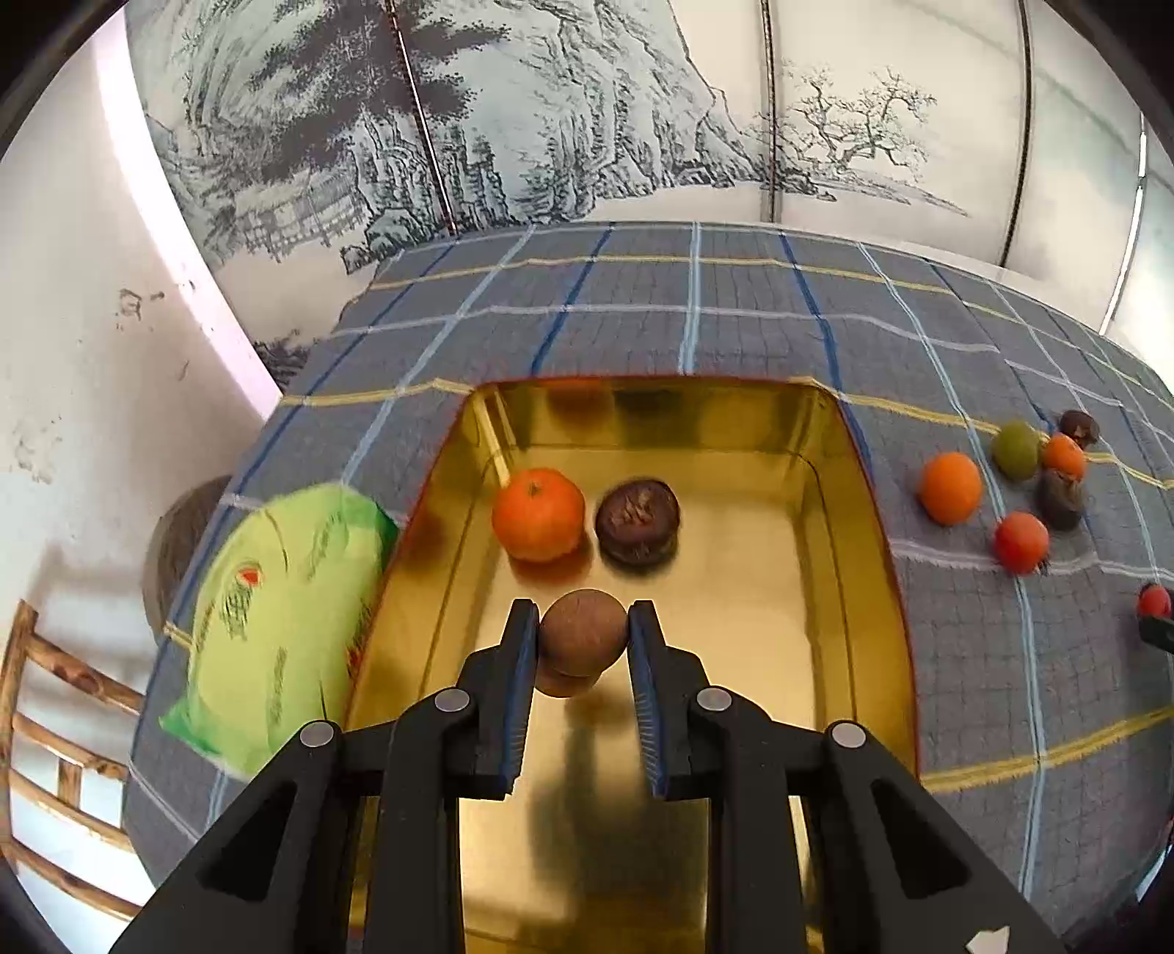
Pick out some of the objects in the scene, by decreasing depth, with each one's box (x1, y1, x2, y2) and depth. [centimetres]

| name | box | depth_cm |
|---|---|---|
| gold metal tray | [347, 378, 916, 954] | 18.6 |
| orange fruit | [492, 468, 586, 563] | 18.1 |
| orange fruit | [918, 451, 982, 526] | 16.6 |
| green plastic package | [160, 484, 396, 779] | 13.7 |

